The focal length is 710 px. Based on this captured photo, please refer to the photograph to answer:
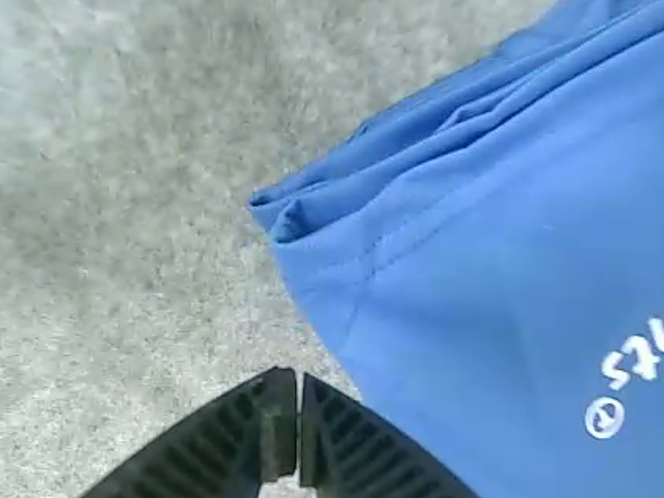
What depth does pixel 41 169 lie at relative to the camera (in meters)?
0.205

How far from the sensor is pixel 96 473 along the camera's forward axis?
0.789ft

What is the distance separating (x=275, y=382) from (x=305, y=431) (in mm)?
12

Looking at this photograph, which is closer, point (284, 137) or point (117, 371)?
point (284, 137)

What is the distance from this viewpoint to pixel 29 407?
23.1 centimetres

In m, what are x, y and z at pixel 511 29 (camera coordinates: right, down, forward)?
(0.048, -0.058, 0.191)

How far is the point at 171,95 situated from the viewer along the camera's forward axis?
7.78 inches

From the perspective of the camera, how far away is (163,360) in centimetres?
22.6

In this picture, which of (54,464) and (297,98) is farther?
(54,464)

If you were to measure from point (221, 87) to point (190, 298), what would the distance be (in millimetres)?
65

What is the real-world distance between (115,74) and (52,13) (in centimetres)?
2.1

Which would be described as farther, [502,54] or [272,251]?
[272,251]

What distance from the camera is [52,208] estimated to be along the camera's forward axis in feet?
0.686

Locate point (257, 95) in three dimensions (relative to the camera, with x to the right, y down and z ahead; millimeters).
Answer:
(-20, -42, 198)

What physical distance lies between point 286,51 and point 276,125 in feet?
0.066

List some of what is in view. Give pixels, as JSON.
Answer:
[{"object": "blue shirt", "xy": [581, 276]}]

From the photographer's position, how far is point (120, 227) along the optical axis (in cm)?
21.1

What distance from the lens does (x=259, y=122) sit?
0.200 metres
